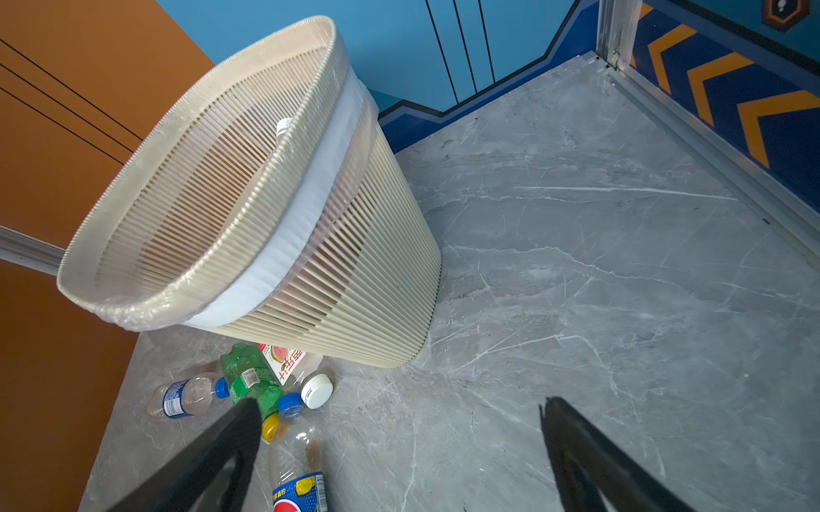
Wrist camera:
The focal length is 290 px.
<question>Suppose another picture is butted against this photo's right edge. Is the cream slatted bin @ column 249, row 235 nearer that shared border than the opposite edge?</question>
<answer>no</answer>
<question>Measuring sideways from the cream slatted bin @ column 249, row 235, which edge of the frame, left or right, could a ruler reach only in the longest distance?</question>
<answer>right</answer>
